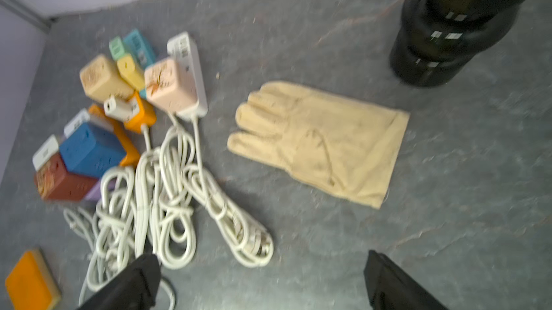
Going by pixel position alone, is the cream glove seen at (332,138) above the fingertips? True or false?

True

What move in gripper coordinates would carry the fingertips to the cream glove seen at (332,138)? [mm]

Right by 106 millimeters, down by 52 millimeters, forward by 234 millimeters

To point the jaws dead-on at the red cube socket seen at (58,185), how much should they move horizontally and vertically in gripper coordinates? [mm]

Left by 310 millimeters, down by 118 millimeters

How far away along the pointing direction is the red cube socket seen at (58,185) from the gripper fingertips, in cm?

Around 21.3 centimeters

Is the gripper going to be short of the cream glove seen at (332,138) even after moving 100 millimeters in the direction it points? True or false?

True

